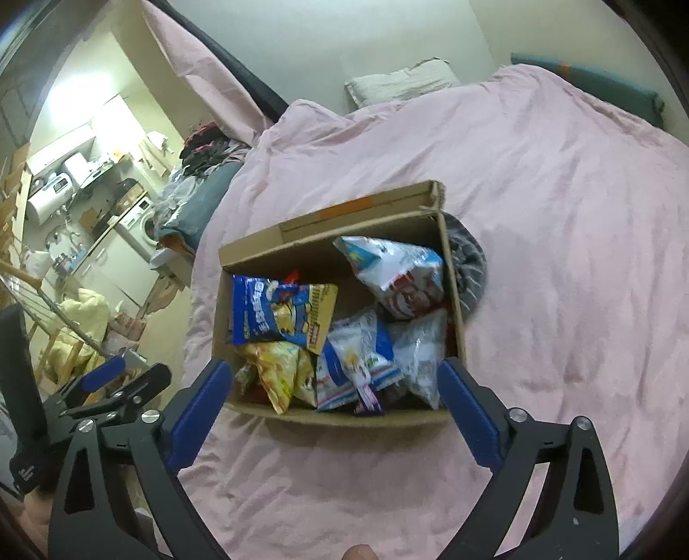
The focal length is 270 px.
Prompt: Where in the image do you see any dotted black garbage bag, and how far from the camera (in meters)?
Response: The camera can't see the dotted black garbage bag from here.

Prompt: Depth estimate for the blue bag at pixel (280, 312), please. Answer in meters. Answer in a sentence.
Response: The picture puts the blue bag at pixel (280, 312) at a depth of 0.279m.

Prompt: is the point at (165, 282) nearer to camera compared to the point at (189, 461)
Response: No.

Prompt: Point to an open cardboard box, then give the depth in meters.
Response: (220, 310), 0.319m

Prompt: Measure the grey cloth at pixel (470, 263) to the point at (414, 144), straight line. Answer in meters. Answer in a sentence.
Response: Going straight from the grey cloth at pixel (470, 263) to the point at (414, 144) covers 0.508m.

